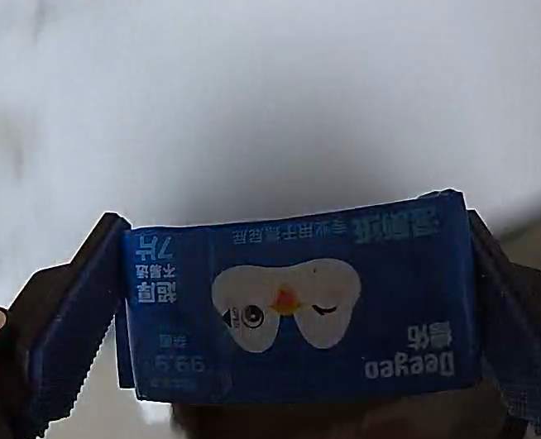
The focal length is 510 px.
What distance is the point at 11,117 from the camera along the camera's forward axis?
18.4cm

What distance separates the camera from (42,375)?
74 mm

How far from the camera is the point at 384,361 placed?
95 millimetres

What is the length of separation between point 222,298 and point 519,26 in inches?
8.06

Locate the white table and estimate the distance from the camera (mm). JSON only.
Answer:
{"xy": [205, 19], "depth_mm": 199}

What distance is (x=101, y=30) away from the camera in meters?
0.193

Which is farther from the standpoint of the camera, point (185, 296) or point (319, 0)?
point (319, 0)

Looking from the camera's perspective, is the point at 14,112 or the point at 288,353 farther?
the point at 14,112

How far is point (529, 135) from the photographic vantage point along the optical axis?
207 millimetres

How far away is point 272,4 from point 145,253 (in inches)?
5.51

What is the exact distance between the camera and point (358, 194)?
19.4cm

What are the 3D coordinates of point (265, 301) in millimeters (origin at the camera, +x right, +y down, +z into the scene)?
(-1, 17, 101)

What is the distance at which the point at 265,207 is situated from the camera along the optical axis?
7.48 inches

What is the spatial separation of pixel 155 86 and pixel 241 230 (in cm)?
11.1

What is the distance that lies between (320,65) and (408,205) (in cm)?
12.0

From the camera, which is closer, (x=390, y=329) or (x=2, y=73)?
(x=390, y=329)

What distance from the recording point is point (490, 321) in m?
0.093

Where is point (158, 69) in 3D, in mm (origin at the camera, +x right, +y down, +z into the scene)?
(-45, -59, 193)

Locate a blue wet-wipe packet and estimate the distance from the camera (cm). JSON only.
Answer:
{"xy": [302, 301], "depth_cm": 10.0}
